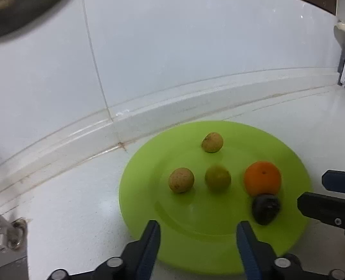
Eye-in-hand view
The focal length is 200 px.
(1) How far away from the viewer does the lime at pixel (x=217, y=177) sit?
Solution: The depth of the lime at pixel (x=217, y=177) is 7.9 inches.
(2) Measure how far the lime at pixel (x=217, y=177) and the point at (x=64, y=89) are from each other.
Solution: Between the lime at pixel (x=217, y=177) and the point at (x=64, y=89), the distance is 9.1 inches.
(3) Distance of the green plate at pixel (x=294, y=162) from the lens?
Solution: The distance from the camera to the green plate at pixel (x=294, y=162) comes out to 8.2 inches.
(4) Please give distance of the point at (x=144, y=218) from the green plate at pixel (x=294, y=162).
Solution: The green plate at pixel (x=294, y=162) lies at a distance from the point at (x=144, y=218) of about 7.4 inches.
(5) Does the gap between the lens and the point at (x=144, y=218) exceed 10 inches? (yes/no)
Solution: no
